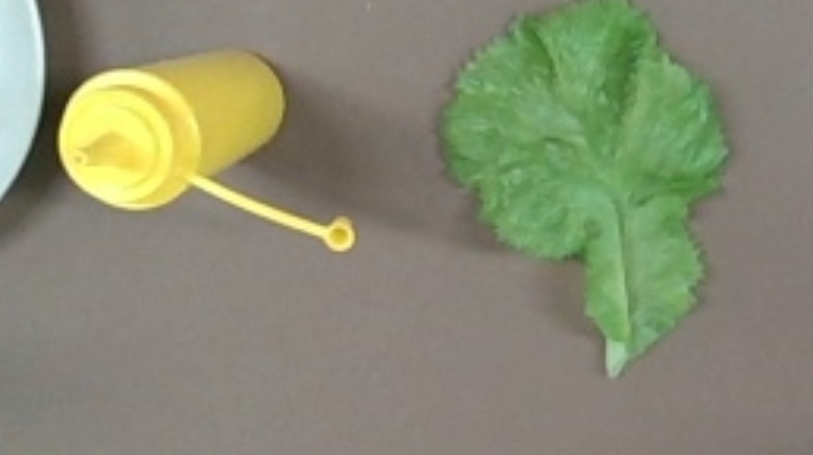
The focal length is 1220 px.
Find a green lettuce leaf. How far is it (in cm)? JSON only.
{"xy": [582, 139], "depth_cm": 53.1}
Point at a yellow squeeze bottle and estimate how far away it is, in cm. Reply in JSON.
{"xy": [142, 133], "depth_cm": 40.0}
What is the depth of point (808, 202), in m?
0.56
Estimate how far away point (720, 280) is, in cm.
56.6
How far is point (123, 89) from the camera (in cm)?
40.4
